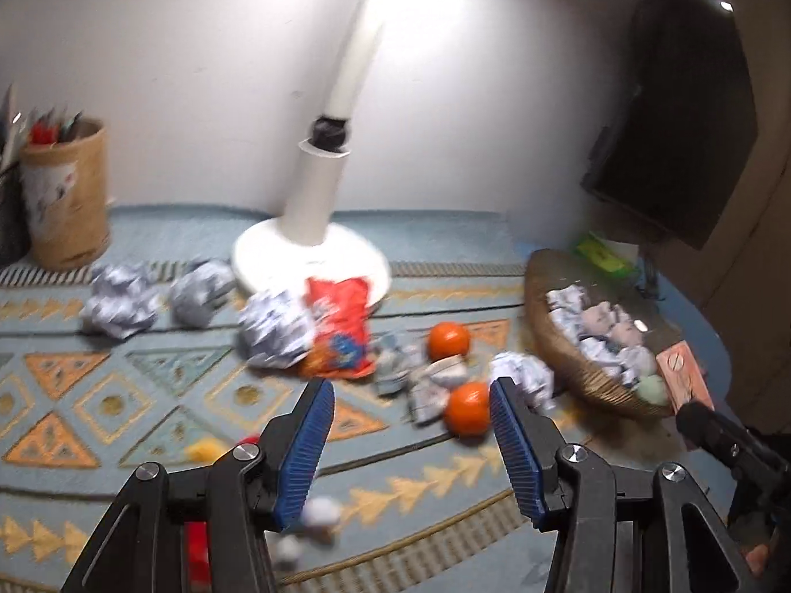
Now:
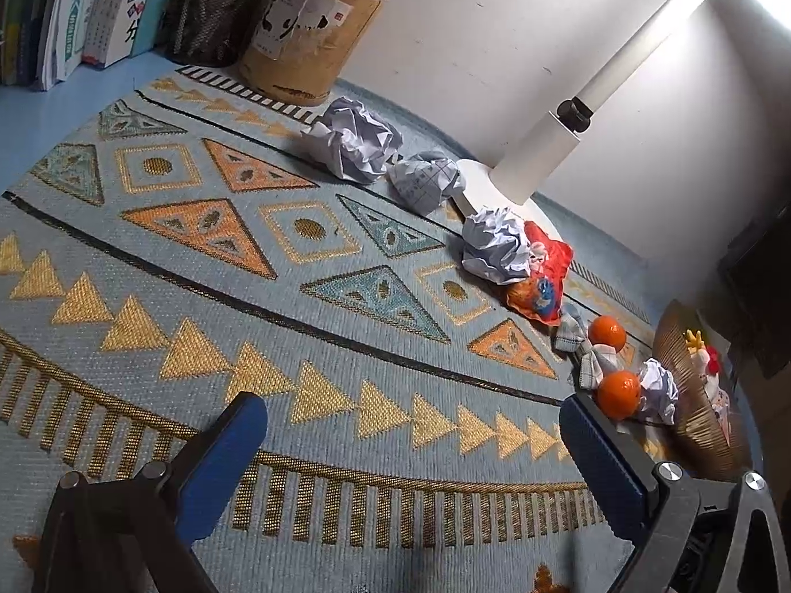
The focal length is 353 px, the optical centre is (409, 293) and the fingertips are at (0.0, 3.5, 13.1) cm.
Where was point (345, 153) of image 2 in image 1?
[110, 322]
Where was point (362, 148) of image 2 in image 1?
[122, 308]
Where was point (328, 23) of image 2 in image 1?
[64, 190]
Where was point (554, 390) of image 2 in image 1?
[385, 440]
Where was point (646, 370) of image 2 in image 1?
[493, 371]
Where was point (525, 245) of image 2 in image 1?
[294, 320]
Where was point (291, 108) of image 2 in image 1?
[81, 273]
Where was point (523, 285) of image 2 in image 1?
[312, 356]
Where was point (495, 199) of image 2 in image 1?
[285, 258]
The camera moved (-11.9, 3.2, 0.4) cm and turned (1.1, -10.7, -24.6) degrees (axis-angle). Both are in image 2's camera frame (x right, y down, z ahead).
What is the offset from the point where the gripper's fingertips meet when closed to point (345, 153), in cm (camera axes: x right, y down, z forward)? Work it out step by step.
In image 1: (110, 322)
Lens distortion: too large to triangulate
Estimated depth ≈ 20.9 cm
Right of the camera ≈ -4.1 cm
Down from the camera ≈ -8.9 cm
Offset = (right, down, depth) - fingertips = (-4.1, -8.9, 20.9) - (0.0, 3.5, 13.1) = (-4.1, -12.4, 7.8) cm
Between the fingers? no
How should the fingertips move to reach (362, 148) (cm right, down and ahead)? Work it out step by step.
In image 1: (122, 308)
Lens distortion: too large to triangulate
Estimated depth ≈ 21.6 cm
Right of the camera ≈ -3.1 cm
Down from the camera ≈ -9.4 cm
Offset = (right, down, depth) - fingertips = (-3.1, -9.4, 21.6) - (0.0, 3.5, 13.1) = (-3.1, -12.9, 8.5) cm
Between the fingers? no
